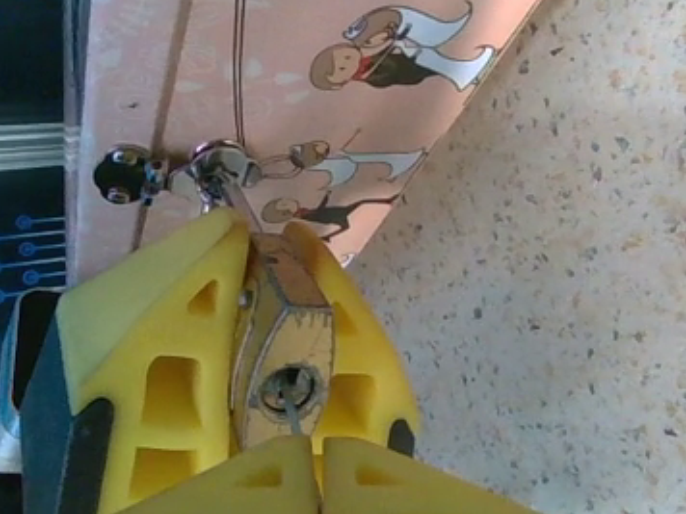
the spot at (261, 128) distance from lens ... 167 mm.
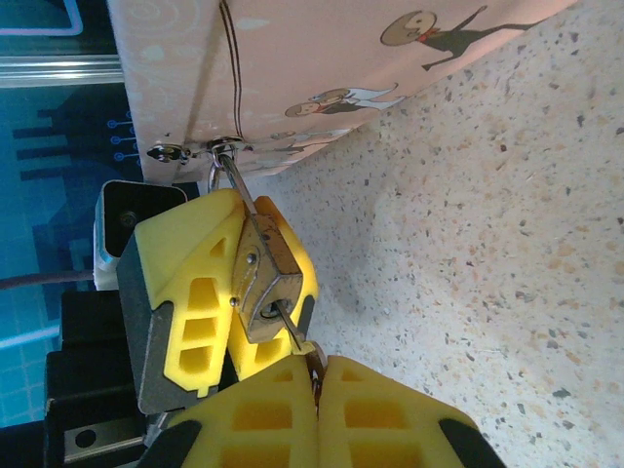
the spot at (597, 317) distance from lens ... 94 mm.
